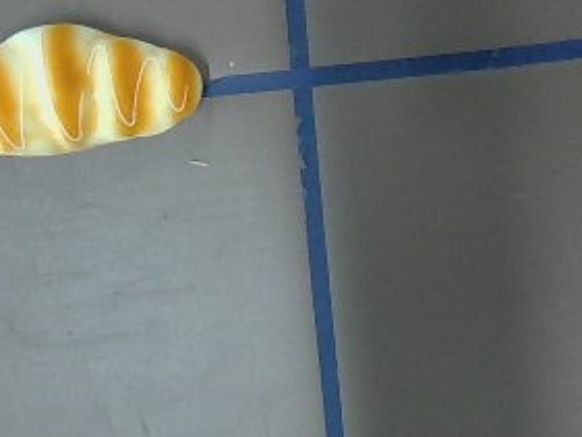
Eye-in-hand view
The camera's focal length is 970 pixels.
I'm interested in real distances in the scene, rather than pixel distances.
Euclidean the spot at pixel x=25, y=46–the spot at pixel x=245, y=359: 0.192 m
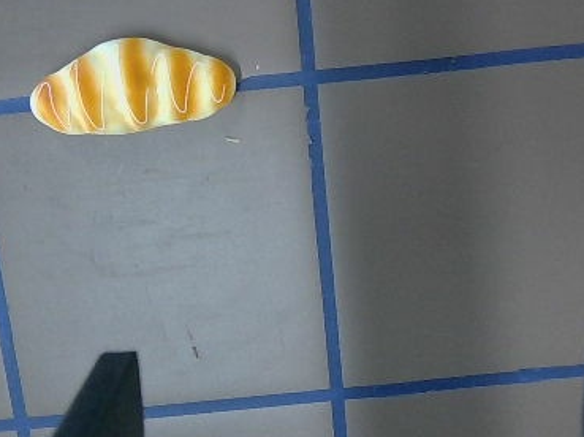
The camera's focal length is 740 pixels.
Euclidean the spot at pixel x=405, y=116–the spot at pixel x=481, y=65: 0.061 m
